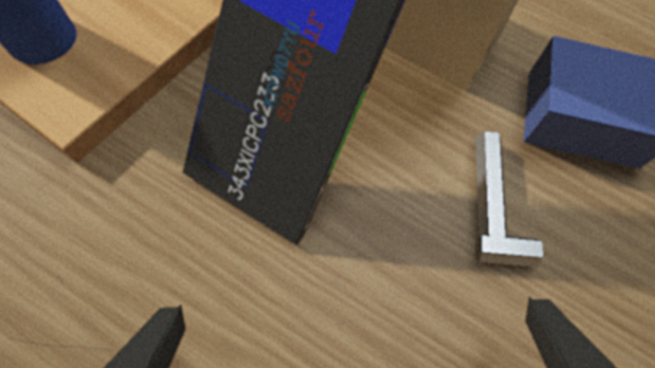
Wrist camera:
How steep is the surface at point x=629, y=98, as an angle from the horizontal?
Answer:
0 deg
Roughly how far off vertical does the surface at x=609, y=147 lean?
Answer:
0 deg
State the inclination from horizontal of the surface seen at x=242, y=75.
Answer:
55 deg
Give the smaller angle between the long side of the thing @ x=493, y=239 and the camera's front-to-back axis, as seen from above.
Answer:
4 deg
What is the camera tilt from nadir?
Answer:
22 deg
